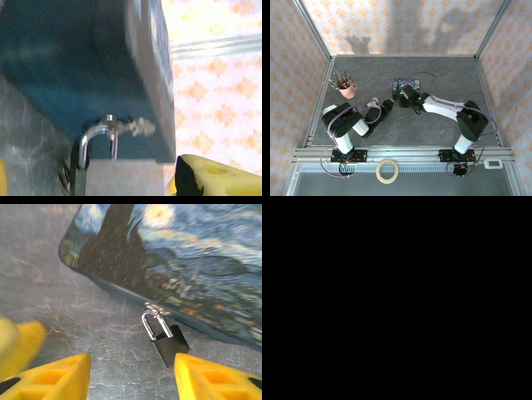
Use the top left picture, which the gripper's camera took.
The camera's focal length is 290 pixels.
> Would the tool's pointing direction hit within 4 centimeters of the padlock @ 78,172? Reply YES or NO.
NO
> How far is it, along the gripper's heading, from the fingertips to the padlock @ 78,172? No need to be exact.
~0.07 meters
